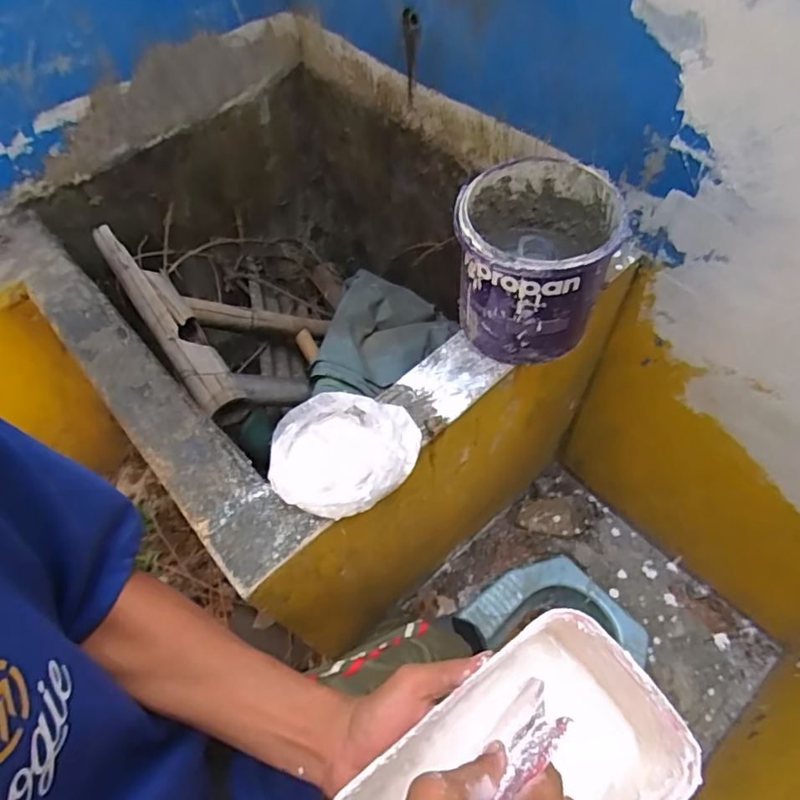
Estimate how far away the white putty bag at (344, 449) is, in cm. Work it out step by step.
Opposite edges: (270, 452), (420, 452)
True span ≈ 17.9 cm
Span in pixels = 420 − 270 = 150 px
Focal length ≈ 550 px
Distance from the camera = focal length × true span ÷ span in pixels = 550 × 17.9 ÷ 150 = 65.6 cm
